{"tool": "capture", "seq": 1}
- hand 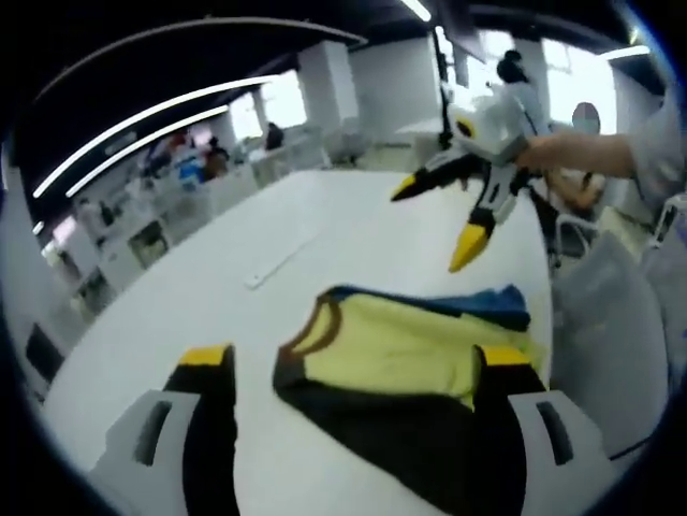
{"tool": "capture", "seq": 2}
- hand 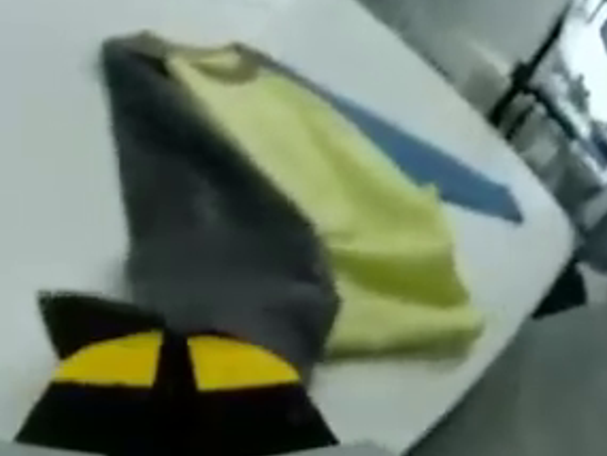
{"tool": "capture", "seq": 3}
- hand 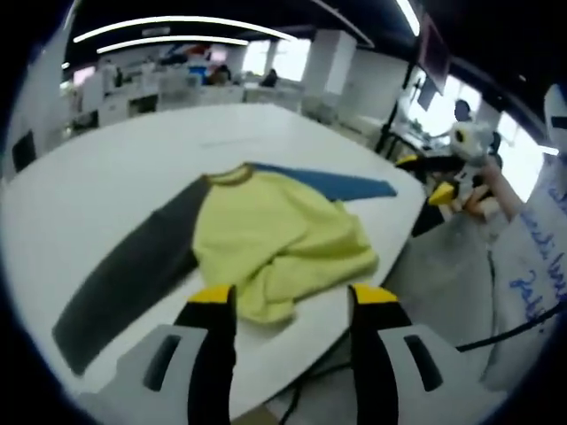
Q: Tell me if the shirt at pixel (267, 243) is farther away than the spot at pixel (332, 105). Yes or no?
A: no
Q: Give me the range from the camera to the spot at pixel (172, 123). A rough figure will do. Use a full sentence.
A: The spot at pixel (172, 123) appears at a camera distance of 0.6 metres.
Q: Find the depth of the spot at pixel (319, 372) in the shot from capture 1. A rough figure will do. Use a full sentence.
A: From the lens, the spot at pixel (319, 372) in the shot from capture 1 is about 0.3 metres away.
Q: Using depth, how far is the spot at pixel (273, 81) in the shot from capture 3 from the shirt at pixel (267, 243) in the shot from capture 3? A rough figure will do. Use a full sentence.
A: From the spot at pixel (273, 81) in the shot from capture 3 to the shirt at pixel (267, 243) in the shot from capture 3 it is 3.4 metres.
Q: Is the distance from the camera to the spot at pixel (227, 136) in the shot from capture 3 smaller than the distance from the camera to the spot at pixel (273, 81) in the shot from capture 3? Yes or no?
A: yes
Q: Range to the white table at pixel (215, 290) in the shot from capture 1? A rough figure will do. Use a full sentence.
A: Along the camera's viewing axis, the white table at pixel (215, 290) in the shot from capture 1 is 0.5 metres out.
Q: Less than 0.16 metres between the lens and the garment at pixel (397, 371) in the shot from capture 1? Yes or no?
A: no
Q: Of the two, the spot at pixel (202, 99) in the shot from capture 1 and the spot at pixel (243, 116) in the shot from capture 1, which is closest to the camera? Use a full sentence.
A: Of the two, the spot at pixel (202, 99) in the shot from capture 1 and the spot at pixel (243, 116) in the shot from capture 1, the one nearest the camera is the spot at pixel (202, 99) in the shot from capture 1.
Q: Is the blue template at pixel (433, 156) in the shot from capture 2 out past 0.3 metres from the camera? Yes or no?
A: yes
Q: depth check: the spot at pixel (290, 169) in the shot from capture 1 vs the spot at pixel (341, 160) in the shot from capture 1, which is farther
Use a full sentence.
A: Of the spot at pixel (290, 169) in the shot from capture 1 and the spot at pixel (341, 160) in the shot from capture 1, the one farther from the camera is the spot at pixel (341, 160) in the shot from capture 1.
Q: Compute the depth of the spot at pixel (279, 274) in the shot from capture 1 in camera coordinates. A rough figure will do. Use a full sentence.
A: Along the camera's viewing axis, the spot at pixel (279, 274) in the shot from capture 1 is 0.5 metres out.
